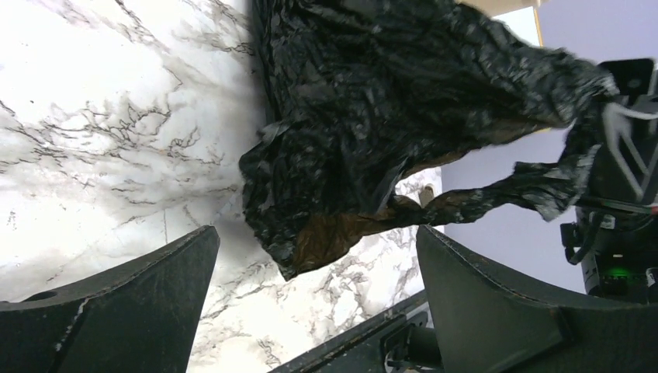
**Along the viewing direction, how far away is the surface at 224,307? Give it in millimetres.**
279 mm

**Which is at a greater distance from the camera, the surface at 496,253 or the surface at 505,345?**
the surface at 496,253

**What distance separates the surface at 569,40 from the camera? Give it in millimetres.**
744 mm

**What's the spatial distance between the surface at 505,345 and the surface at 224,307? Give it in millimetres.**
250 mm

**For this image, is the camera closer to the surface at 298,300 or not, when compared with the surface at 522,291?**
no

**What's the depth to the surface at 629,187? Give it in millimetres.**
231 mm

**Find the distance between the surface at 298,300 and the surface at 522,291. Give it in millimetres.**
309 mm

